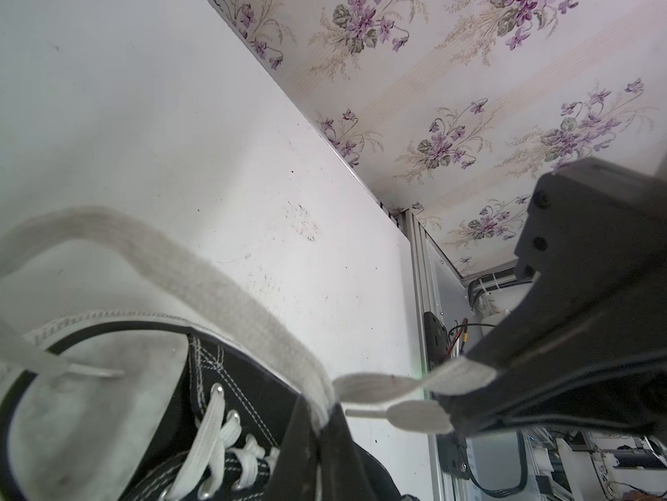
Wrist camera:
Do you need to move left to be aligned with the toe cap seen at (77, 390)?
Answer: Yes
